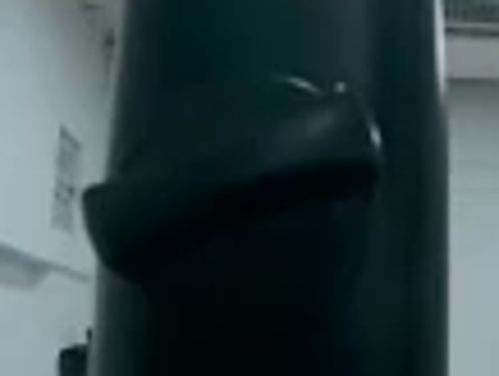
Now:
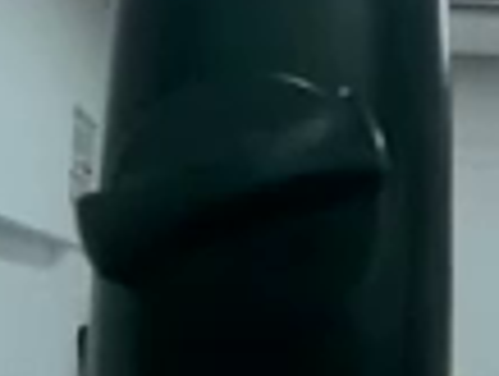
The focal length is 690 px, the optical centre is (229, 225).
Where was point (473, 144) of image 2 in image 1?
[463, 161]
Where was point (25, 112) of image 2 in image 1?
[8, 133]
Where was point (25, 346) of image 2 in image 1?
[5, 369]
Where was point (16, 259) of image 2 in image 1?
out of view
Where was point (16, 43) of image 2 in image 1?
[1, 61]
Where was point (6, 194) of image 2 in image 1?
out of view
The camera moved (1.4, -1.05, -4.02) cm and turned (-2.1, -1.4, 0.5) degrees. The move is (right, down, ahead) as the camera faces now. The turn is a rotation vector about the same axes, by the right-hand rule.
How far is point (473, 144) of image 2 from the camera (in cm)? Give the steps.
In image 1: (463, 161)
Lens distortion: too large to triangulate
Estimated depth ≈ 454.0 cm
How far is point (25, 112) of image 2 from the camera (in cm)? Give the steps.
In image 1: (8, 133)
Lens distortion: too large to triangulate
Estimated depth ≈ 321.0 cm
